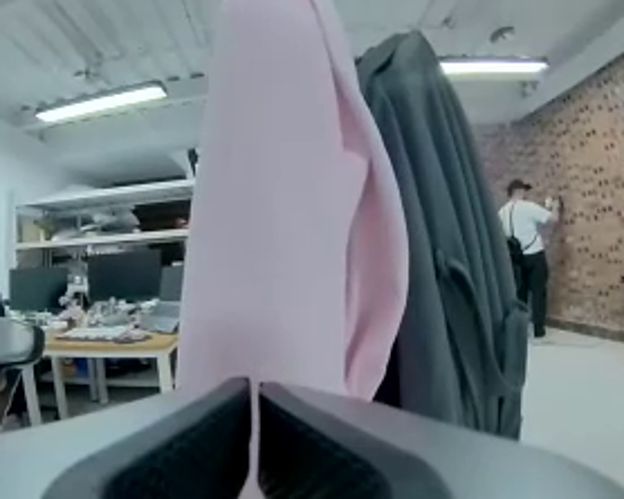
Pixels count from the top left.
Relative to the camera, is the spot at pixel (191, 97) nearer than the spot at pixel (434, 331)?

No

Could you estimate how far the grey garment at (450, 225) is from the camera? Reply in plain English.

Around 0.36 metres.

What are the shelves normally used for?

They are used for storing things.

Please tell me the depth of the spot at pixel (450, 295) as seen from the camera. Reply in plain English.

That's 0.35 metres.

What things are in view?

Pink cloth, a dark grey garment, a gripper, a desk, monitors, shelves, ceiling lights, a brick wall and a person in a cap.

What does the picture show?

A gripper is close to hanging pink and dark grey cloth in a workshop-like room, with a cluttered desk and shelves on the left and a person by a brick wall on the right.

